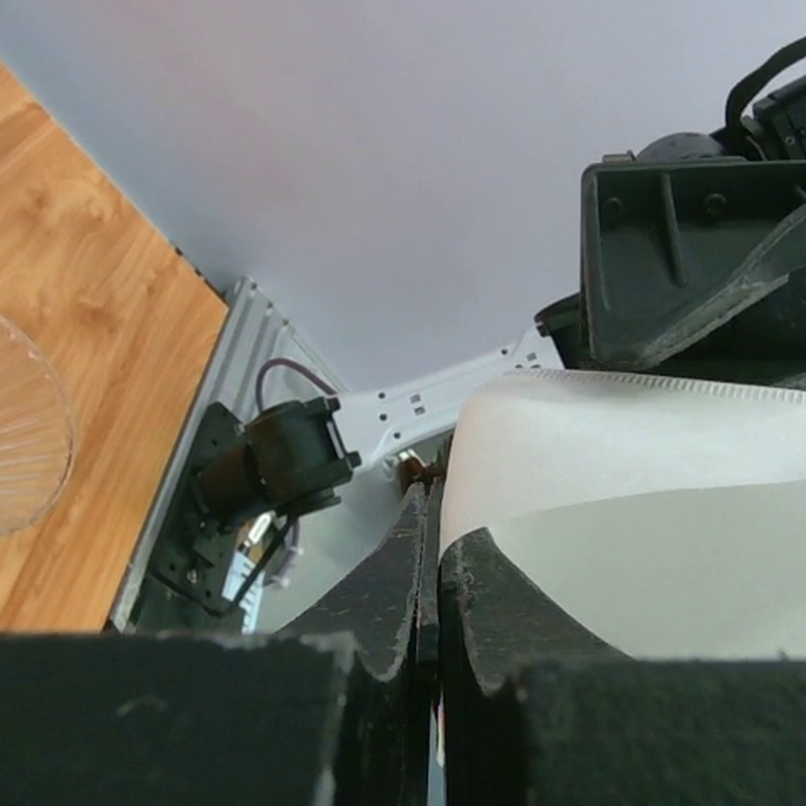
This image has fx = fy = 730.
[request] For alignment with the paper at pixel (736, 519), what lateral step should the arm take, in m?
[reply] Best guess: 0.059 meters to the right.
